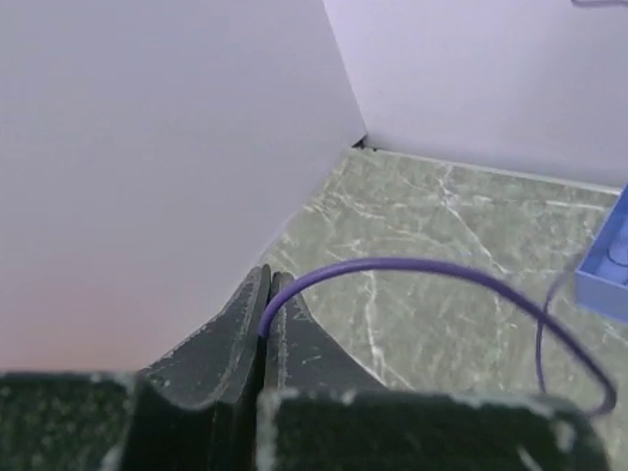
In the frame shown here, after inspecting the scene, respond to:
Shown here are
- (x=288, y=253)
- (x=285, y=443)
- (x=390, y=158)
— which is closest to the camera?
(x=285, y=443)

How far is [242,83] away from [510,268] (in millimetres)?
476

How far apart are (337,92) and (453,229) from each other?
1.104 feet

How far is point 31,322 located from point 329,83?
621mm

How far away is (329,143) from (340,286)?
0.991ft

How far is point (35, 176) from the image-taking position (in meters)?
0.608

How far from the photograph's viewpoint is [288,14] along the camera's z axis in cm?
85.4

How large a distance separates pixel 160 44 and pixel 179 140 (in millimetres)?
132

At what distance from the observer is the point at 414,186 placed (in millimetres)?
963

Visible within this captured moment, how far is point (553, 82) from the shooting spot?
2.606 feet

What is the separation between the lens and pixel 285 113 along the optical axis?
3.004 ft

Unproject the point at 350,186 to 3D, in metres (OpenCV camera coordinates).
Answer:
(0.066, -0.090, 1.015)

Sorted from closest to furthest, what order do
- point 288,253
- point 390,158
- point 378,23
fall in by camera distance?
point 378,23
point 288,253
point 390,158

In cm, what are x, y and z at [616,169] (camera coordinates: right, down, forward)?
(46.2, -10.1, 85.3)

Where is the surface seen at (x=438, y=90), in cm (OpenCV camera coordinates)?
(20.6, -24.1, 91.8)

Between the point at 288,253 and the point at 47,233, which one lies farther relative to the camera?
the point at 288,253

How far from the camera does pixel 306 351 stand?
8.9 cm

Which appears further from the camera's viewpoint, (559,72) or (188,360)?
(559,72)

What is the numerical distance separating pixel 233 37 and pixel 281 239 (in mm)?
361

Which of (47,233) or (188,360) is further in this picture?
(47,233)

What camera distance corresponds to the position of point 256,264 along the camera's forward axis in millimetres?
967

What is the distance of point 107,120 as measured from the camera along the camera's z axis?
25.96 inches

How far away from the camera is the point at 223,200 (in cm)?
86.1
